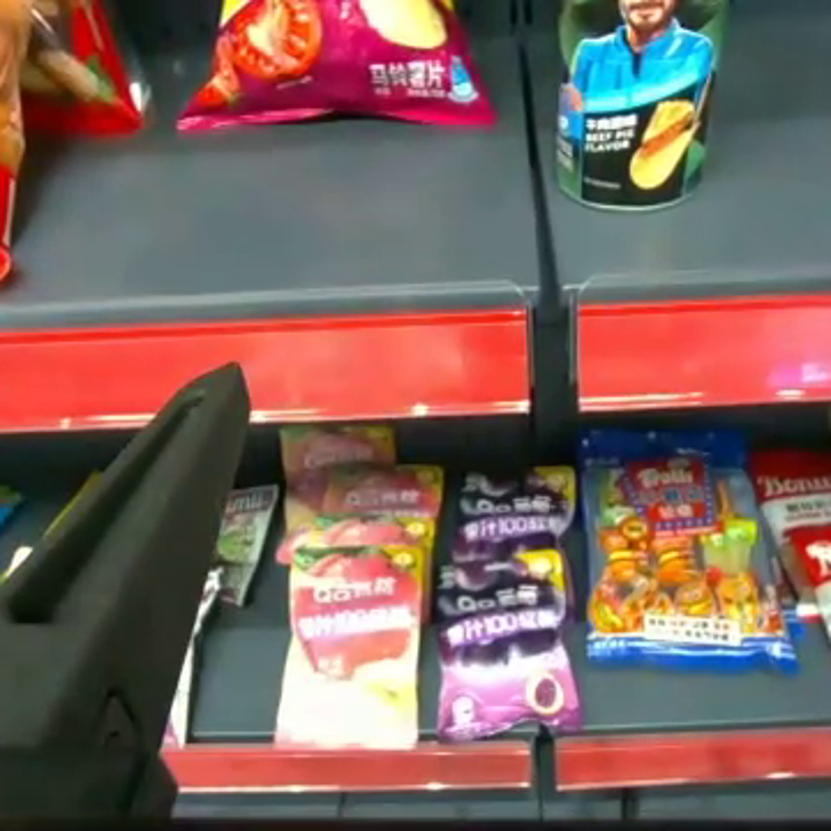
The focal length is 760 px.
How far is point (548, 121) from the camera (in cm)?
39.0
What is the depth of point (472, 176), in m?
0.352
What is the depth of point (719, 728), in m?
0.569
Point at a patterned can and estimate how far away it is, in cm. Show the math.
Location: (640, 93)
Endpoints: (560, 102), (710, 106)
Apparent size = √((710 − 560)² + (106 − 102)²) = 150 px
Physical size ≈ 6.0 cm
Distance from the camera = focal length × physical size / apparent size = 760 × 6.0 / 150 = 30.4 cm
